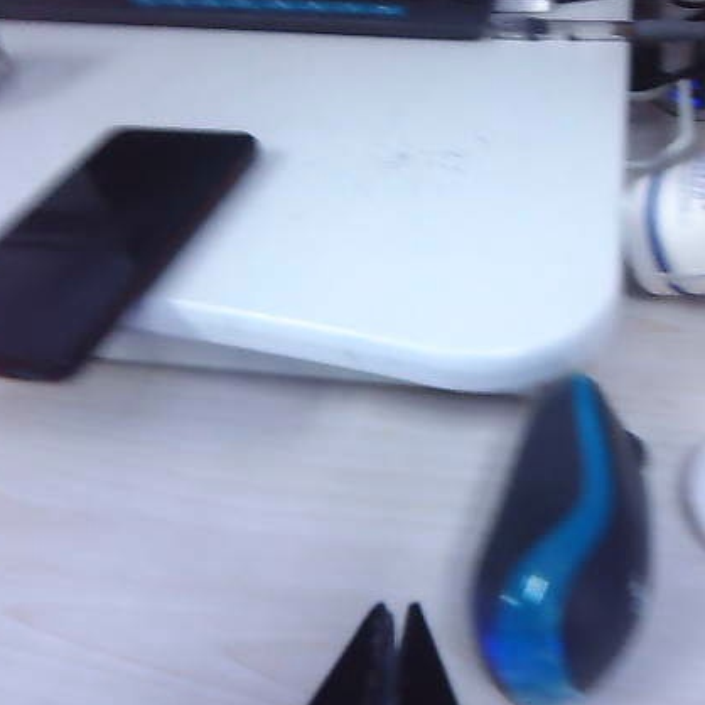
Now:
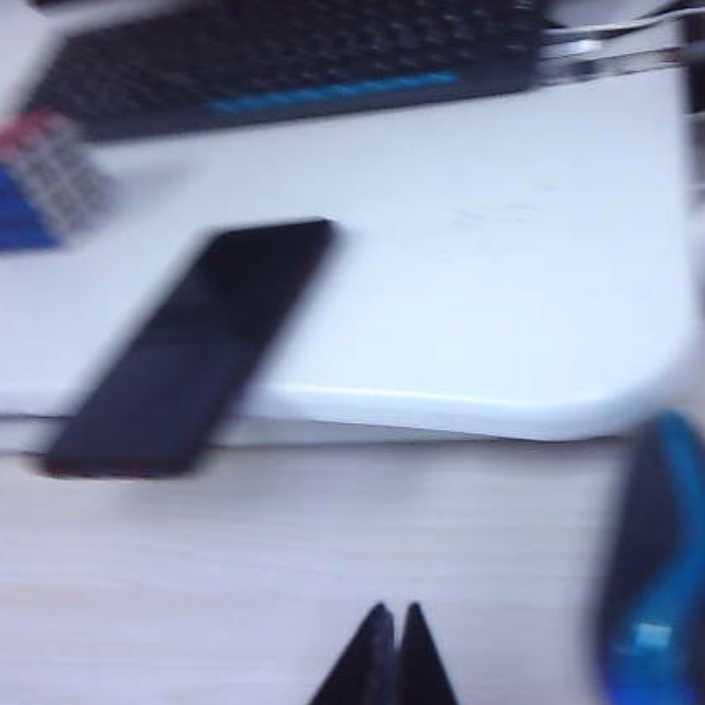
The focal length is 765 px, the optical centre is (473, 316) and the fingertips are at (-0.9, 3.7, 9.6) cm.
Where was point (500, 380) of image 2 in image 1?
[412, 324]
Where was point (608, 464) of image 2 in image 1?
[505, 422]
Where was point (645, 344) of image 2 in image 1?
[563, 308]
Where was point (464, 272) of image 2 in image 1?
[388, 211]
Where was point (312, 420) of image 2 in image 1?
[206, 341]
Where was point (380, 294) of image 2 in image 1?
[296, 220]
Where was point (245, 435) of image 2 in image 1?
[126, 349]
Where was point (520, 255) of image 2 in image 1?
[448, 203]
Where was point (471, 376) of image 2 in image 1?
[382, 317]
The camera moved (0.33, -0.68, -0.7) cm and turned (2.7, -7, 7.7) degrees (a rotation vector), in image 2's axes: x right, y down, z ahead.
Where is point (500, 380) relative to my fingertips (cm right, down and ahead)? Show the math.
Same point in image 1: (412, 324)
Lens distortion: small
With the camera's turn undone = (412, 324) rotated by (-2.7, 7, -7.7) degrees = (509, 362)
Shift in y = 362 - 380 = -18 px
Pixels from centre = 362 - 316 = 46 px
Depth = (focal length · move down - pixels from centre · move ahead) / shift = (765 · (-0.68) - 46 · (-0.7)) / (-18) = (-520.2 - (-32.2)) / (-18) = -488 / (-18) = 27.1 cm
Right of the camera = (x - centre x) · depth / focal length = (500 - 473) · 27.1 / 765 = 1.0 cm
Down from the camera = (y - centre y) · depth / focal length = (380 - 316) · 27.1 / 765 = 2.3 cm
From the fingertips = (right, down, depth) - fingertips = (1.0, 2.3, 27.1) - (-0.9, 3.7, 9.6) = (1.9, -1.4, 17.5) cm
Between the fingers? no
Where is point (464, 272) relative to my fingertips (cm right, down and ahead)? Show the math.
Same point in image 1: (388, 211)
Lens distortion: small
With the camera's turn undone = (388, 211) rotated by (-2.7, 7, -7.7) degrees = (471, 254)
Shift in y = 254 - 272 = -18 px
Pixels from centre = 254 - 316 = -62 px
Depth = (focal length · move down - pixels from centre · move ahead) / shift = (765 · (-0.68) - (-62) · (-0.7)) / (-18) = (-520.2 - 43.4) / (-18) = -563.6 / (-18) = 31.3 cm
Right of the camera = (x - centre x) · depth / focal length = (464 - 473) · 31.3 / 765 = -0.4 cm
Down from the camera = (y - centre y) · depth / focal length = (272 - 316) · 31.3 / 765 = -1.8 cm
From the fingertips = (right, down, depth) - fingertips = (-0.4, -1.8, 31.3) - (-0.9, 3.7, 9.6) = (0.5, -5.5, 21.7) cm
Between the fingers? no
